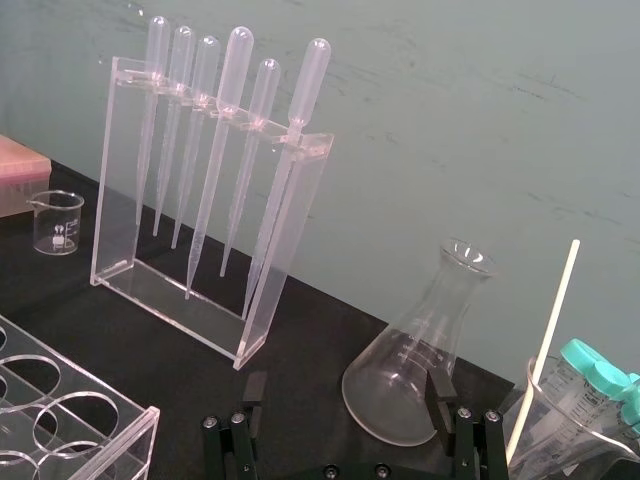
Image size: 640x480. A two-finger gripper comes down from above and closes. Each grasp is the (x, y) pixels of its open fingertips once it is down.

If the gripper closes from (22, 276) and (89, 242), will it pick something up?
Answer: No

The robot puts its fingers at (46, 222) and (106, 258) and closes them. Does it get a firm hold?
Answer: No

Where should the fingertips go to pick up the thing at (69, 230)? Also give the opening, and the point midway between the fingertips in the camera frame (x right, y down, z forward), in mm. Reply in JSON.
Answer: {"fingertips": [[19, 243], [86, 213]], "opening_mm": 80, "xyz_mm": [-249, -18, 363]}

